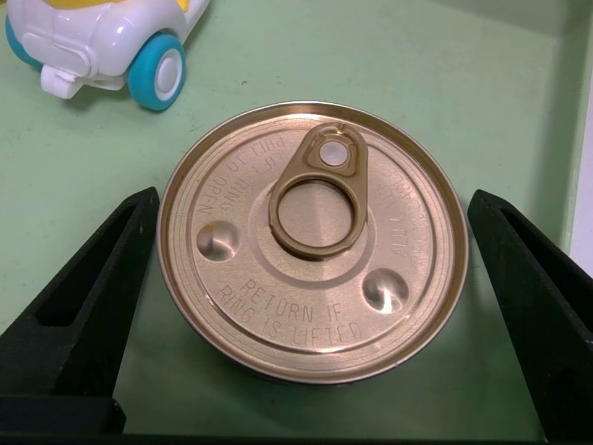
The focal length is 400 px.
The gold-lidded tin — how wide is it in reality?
8.3 cm
